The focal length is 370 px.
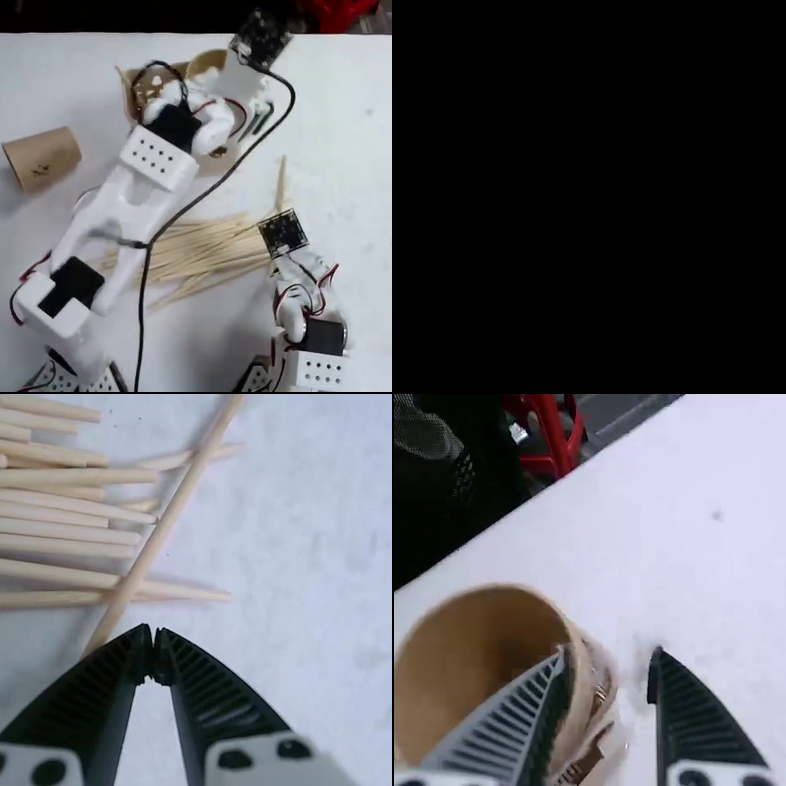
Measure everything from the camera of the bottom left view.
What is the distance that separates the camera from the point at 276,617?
0.172m

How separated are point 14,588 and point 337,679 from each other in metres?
0.149

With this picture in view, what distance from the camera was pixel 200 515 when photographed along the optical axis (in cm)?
16.0

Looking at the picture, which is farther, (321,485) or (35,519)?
(321,485)

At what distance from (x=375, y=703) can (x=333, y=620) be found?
4.6 centimetres

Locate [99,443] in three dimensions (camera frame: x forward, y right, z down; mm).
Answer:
(148, -39, -59)

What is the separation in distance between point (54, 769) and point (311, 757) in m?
0.053

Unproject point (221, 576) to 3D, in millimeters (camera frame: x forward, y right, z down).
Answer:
(165, 12, -6)

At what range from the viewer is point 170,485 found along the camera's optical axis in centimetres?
15.5

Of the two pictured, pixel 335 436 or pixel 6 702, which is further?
pixel 335 436

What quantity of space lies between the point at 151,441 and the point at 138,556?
0.167 ft

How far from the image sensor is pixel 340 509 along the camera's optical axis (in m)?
0.186

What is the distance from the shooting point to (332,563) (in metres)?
0.185

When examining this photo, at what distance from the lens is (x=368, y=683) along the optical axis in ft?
0.609

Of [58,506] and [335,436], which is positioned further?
[335,436]

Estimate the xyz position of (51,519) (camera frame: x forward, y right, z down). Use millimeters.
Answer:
(135, -53, -26)

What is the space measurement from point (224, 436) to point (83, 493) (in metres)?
0.073

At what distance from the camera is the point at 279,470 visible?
0.176 meters

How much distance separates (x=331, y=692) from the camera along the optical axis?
17.8cm

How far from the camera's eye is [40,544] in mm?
133

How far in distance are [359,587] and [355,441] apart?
7.6cm
